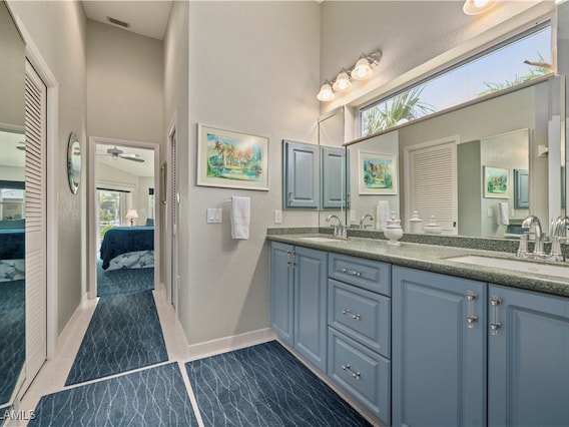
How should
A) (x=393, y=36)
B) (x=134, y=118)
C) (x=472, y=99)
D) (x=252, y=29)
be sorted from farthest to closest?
1. (x=134, y=118)
2. (x=252, y=29)
3. (x=393, y=36)
4. (x=472, y=99)

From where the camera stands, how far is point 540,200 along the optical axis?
1356mm

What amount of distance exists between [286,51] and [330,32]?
1.66ft

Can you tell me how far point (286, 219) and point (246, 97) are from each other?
3.71ft

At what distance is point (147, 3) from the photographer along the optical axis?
10.1 ft

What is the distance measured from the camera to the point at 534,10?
1.37 meters

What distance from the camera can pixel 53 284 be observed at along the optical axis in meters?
2.06

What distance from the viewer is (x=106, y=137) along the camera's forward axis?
11.5ft

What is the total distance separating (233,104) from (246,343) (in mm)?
2035

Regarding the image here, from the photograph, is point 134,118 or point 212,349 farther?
point 134,118

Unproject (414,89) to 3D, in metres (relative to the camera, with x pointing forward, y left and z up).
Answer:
(2.06, -0.98, 0.94)

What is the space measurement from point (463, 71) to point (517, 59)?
30 cm

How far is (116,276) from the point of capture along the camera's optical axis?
15.1 feet

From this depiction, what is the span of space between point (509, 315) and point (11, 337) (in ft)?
7.36

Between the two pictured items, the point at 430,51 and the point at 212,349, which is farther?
the point at 212,349

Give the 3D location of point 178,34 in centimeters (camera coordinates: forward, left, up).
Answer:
(260, 100, 169)

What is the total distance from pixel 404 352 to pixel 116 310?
3.12 metres

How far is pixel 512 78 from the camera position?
1524 mm

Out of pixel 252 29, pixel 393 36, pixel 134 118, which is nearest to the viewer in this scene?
pixel 393 36

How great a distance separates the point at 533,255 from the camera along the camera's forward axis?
1.26 metres

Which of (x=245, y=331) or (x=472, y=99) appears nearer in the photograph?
(x=472, y=99)

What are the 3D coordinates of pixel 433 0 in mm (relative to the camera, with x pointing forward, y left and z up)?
(1778, -973, 1392)

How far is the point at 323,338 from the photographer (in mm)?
1737
